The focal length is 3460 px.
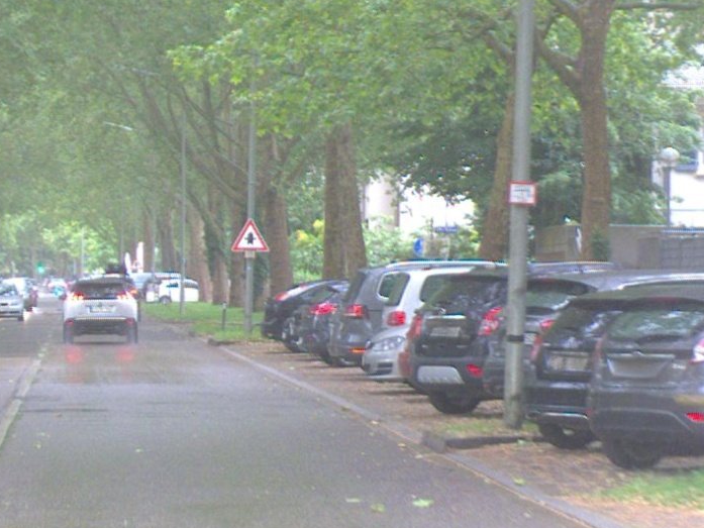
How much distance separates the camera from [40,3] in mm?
71585

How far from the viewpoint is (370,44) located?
64.4 meters

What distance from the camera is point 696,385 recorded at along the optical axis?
2583 cm

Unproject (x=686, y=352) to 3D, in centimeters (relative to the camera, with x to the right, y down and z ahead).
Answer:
(252, 66, 2603)

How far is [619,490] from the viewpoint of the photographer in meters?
25.3

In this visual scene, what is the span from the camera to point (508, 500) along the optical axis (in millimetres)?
24526

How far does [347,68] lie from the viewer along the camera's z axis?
238 feet

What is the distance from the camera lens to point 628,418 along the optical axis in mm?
26846

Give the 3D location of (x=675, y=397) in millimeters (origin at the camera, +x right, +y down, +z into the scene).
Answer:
(2420, 990, 25913)

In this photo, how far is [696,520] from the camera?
71.5 feet

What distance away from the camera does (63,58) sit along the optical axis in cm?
7640
